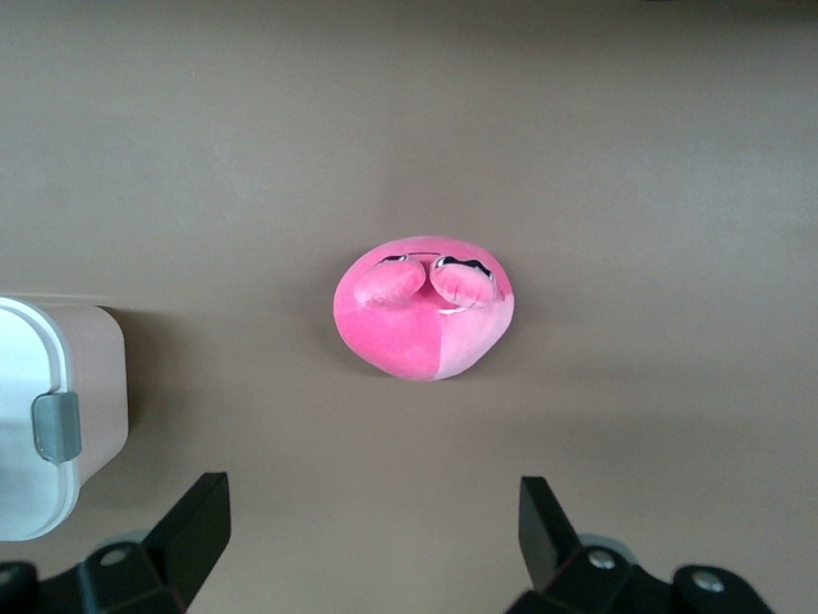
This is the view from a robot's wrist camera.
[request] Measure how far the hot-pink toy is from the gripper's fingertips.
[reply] 27.1 centimetres
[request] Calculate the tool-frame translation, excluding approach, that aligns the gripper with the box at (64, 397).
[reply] Left: 30.7 centimetres / down: 5.5 centimetres
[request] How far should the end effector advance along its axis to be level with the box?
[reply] 28.6 centimetres
